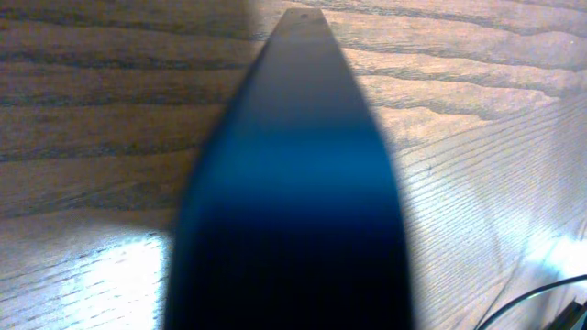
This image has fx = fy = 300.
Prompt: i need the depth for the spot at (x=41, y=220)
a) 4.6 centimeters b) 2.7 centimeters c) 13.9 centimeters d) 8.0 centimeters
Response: d)

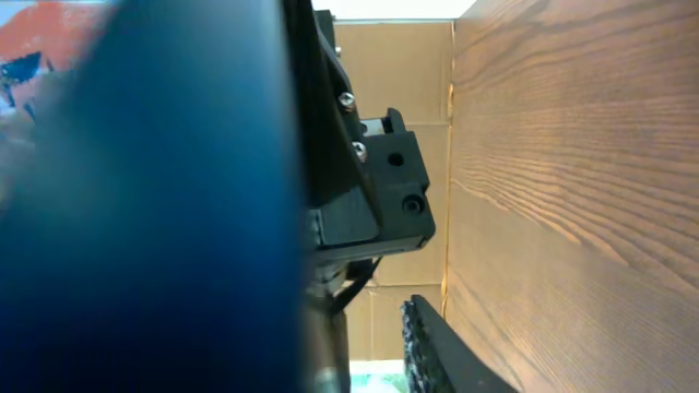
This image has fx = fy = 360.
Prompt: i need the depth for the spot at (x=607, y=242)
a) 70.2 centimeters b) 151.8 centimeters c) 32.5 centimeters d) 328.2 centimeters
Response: c)

